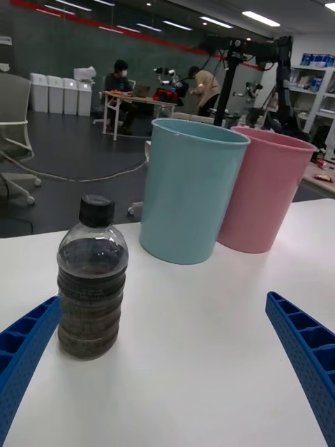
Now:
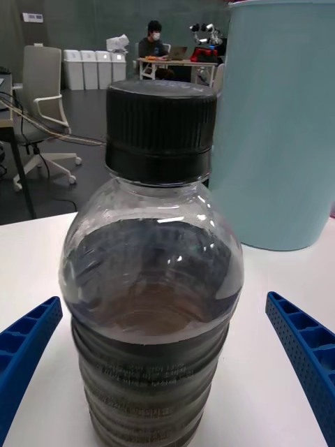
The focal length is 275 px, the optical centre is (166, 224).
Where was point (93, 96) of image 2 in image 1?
[57, 121]
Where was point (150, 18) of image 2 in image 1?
[118, 56]
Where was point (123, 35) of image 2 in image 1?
[91, 67]
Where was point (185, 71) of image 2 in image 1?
[148, 107]
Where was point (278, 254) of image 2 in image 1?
[180, 266]
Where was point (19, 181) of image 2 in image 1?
out of view
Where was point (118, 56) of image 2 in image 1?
[85, 86]
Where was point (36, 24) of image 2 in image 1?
[5, 45]
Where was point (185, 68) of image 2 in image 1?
[147, 105]
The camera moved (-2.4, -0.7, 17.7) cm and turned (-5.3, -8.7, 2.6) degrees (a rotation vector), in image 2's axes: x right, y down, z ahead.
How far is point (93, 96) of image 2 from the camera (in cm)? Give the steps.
Match in image 1: (57, 121)
Lens distortion: small
With the camera's turn undone = (57, 121) rotated by (5.3, 8.7, -2.6) degrees = (95, 101)
Parallax in y = 101 - 96 = 5 px, too small to triangulate
Estimated depth ~ 524.1 cm
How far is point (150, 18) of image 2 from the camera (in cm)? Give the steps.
Match in image 1: (118, 56)
Lens distortion: small
With the camera's turn undone = (118, 56) rotated by (5.3, 8.7, -2.6) degrees = (150, 24)
Parallax in y = 24 - 18 = 6 px, too small to triangulate
Estimated depth ~ 583.6 cm
